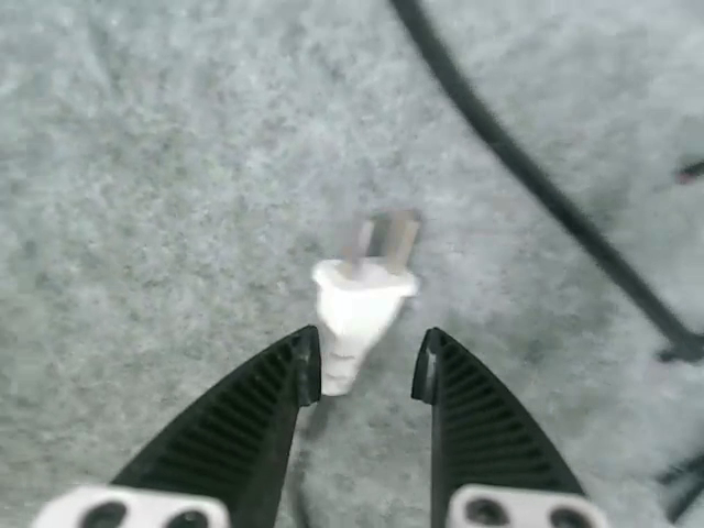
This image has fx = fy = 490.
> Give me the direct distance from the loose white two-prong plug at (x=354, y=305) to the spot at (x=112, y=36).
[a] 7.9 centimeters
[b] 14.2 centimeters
[a] 7.9 centimeters
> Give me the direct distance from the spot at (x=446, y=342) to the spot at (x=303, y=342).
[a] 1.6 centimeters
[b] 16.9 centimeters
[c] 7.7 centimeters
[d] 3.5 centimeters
[d] 3.5 centimeters
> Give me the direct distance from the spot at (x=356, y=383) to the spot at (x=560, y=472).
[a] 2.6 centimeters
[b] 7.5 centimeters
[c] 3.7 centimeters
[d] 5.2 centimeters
[b] 7.5 centimeters
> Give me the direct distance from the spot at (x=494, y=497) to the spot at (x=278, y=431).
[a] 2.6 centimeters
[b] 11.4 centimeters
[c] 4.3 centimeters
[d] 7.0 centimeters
[c] 4.3 centimeters
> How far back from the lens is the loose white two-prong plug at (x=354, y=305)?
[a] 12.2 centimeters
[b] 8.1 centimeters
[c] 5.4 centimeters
[a] 12.2 centimeters
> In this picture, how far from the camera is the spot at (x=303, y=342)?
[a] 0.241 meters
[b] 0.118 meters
[b] 0.118 meters
